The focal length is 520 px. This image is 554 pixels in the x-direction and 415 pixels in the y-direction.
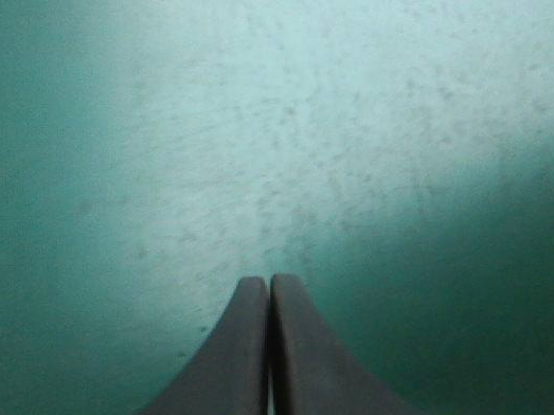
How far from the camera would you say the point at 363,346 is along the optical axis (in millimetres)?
252

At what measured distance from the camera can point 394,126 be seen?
285 mm

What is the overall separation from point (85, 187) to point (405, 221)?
15.8 cm

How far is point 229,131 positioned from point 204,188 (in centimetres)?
3.3

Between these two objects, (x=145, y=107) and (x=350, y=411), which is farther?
(x=145, y=107)

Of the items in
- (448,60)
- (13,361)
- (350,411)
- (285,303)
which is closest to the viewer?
(350,411)

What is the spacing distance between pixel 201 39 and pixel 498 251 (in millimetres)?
192

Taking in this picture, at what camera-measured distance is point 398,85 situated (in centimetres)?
29.2

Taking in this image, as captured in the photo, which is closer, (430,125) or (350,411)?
(350,411)

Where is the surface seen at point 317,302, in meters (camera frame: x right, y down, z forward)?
(0.019, 0.045, 0.252)

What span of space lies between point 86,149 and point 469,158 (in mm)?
201

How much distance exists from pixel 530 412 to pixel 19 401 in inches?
9.09

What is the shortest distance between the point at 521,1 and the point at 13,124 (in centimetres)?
30.1

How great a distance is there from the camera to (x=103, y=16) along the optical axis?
262 millimetres

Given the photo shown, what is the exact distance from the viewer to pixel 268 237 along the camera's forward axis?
254mm

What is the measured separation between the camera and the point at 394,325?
0.847 feet

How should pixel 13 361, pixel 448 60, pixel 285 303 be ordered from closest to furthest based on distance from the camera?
pixel 285 303 < pixel 13 361 < pixel 448 60

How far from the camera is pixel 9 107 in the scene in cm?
24.0

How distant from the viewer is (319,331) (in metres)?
0.092

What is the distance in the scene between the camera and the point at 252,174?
0.260 metres

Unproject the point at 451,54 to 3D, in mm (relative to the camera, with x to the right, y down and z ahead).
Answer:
(102, -89, 305)

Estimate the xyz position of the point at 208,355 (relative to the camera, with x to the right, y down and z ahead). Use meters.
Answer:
(-0.011, 0.023, 0.085)

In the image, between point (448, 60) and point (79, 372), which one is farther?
point (448, 60)
